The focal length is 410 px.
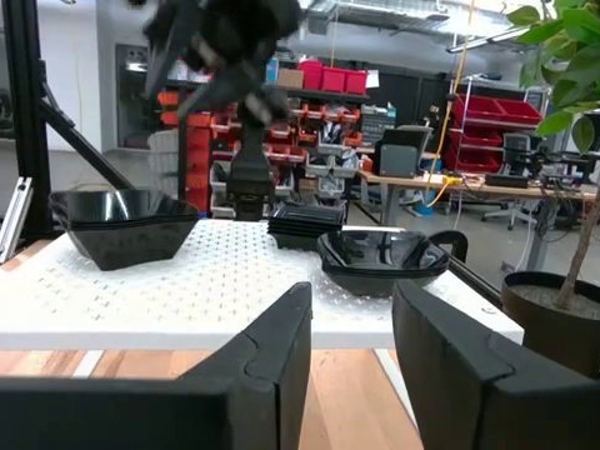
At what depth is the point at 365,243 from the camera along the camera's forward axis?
0.303 metres

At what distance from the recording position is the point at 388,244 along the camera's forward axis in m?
0.298

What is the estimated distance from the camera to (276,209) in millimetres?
379

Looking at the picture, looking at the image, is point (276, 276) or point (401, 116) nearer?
point (276, 276)

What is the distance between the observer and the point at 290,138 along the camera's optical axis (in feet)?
7.079

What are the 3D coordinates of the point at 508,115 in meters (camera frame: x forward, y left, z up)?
(3.513, -1.829, 0.961)

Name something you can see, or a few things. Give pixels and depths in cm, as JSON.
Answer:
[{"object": "small square plate", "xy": [308, 223], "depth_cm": 35.0}, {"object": "board", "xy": [221, 281], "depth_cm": 27.1}]

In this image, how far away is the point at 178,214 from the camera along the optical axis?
297mm

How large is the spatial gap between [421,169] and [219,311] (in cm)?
248.5

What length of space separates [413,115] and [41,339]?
14.256ft

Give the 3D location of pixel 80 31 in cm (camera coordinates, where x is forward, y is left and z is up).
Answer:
(409.4, 220.3, 194.0)

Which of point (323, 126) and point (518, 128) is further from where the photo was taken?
point (518, 128)

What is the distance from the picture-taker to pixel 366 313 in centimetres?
24.3

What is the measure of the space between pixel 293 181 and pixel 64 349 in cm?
205.2

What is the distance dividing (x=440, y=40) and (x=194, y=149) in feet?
9.943

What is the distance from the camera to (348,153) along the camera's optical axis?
7.195 feet

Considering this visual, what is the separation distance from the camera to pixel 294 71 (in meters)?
2.050

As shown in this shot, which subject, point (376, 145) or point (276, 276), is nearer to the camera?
point (276, 276)
